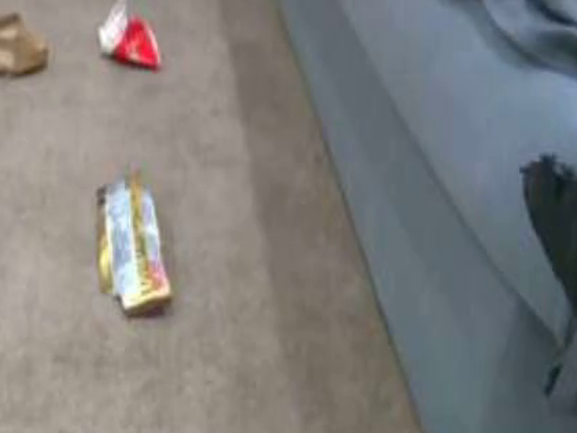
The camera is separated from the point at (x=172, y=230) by 0.812 metres.
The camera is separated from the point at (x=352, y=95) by 0.871 metres.
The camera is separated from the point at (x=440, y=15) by 0.562 metres.
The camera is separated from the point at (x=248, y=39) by 1.303 metres.
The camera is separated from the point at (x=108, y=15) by 1.295 metres.
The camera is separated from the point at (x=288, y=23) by 1.336 metres.
